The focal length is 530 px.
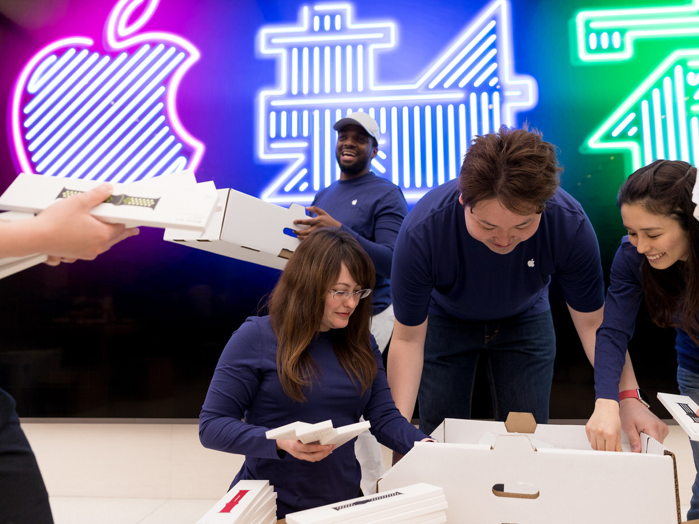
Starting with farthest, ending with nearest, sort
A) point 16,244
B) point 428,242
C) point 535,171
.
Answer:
point 428,242, point 535,171, point 16,244

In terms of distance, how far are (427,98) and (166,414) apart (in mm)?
1914

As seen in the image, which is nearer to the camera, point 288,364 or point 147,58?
point 288,364

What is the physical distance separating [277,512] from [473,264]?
762 mm

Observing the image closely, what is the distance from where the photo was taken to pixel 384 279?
2044 mm

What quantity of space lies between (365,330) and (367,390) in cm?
15

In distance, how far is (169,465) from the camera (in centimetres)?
252

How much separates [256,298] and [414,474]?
5.74ft

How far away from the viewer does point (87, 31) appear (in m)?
2.68

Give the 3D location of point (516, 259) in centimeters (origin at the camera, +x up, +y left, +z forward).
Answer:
(1, -44, 139)

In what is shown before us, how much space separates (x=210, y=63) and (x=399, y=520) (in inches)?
94.5

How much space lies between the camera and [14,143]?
2.68m

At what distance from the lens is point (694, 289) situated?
47.1 inches

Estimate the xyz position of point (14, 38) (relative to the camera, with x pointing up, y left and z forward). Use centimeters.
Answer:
(111, 166, 270)

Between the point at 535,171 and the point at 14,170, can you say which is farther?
the point at 14,170

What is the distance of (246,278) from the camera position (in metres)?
2.53

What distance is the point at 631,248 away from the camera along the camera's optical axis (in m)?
1.32

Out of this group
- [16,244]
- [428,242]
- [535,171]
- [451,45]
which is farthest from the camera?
[451,45]

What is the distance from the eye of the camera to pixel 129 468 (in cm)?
253

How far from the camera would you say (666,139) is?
7.60ft

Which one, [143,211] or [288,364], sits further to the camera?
[288,364]

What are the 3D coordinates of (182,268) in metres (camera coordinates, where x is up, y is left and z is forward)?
(-0.03, 0.79, 2.56)

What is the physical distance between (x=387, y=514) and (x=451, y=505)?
13cm
